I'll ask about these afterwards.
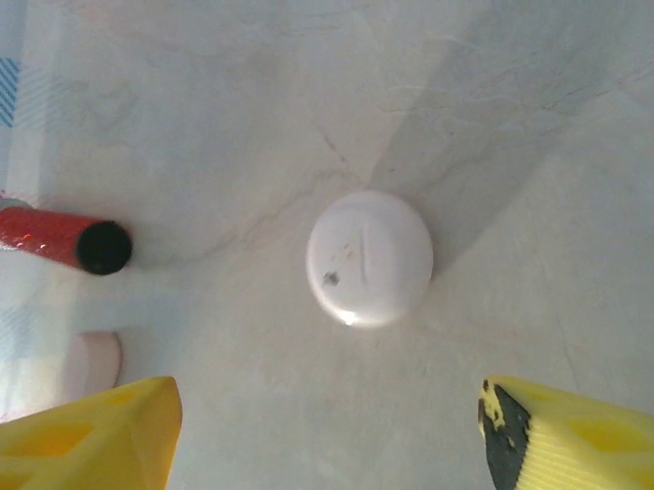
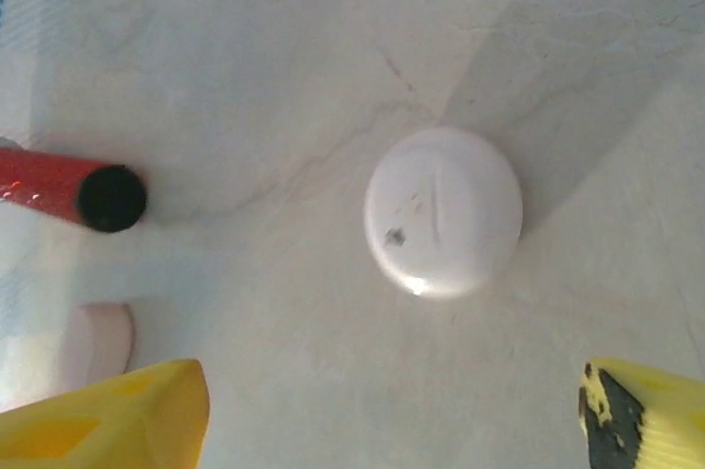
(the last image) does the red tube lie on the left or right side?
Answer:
Left
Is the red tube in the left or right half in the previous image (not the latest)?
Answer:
Left
